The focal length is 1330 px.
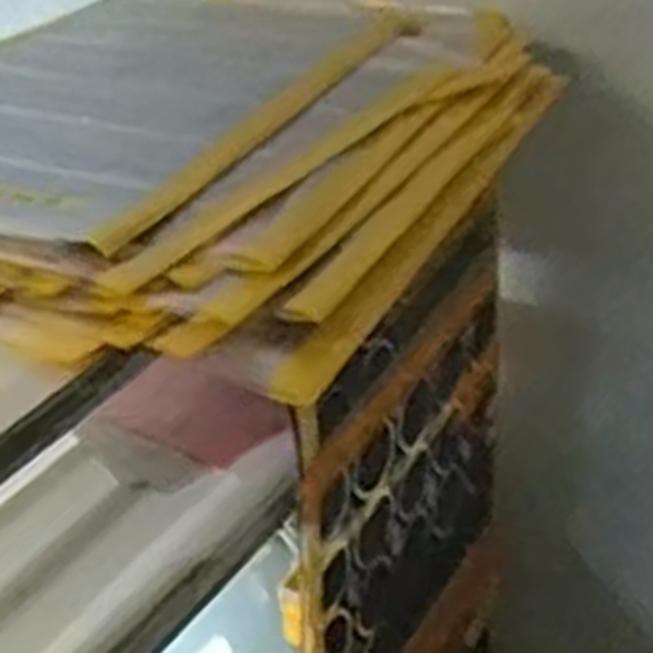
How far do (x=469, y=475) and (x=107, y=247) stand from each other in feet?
2.081

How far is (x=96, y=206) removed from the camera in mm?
835

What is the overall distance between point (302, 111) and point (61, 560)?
365mm

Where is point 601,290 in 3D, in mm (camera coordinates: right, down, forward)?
(290, -39, 1434)

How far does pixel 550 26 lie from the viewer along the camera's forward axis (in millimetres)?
1241

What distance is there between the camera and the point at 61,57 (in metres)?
1.086

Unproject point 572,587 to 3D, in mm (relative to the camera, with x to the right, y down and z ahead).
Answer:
(273, 291, 1532)

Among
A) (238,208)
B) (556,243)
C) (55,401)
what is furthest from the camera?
(556,243)

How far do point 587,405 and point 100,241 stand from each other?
0.877 metres

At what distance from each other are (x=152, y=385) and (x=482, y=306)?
0.393 m

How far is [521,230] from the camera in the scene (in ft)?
4.677

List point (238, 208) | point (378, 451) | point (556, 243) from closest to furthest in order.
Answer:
point (238, 208) → point (378, 451) → point (556, 243)

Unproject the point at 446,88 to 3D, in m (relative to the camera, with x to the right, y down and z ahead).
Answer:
(0.091, -0.182, 1.019)

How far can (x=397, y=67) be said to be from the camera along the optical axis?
106.2cm

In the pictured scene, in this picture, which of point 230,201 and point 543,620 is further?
point 543,620

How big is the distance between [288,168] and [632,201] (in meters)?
0.528

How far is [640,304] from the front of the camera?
142.4 cm

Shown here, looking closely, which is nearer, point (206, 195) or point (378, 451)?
point (206, 195)

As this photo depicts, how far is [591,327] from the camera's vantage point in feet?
4.835

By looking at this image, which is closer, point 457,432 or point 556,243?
point 457,432

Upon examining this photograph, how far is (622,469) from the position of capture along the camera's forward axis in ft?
5.117

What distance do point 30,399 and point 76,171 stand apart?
0.761ft

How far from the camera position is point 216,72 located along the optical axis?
1042mm
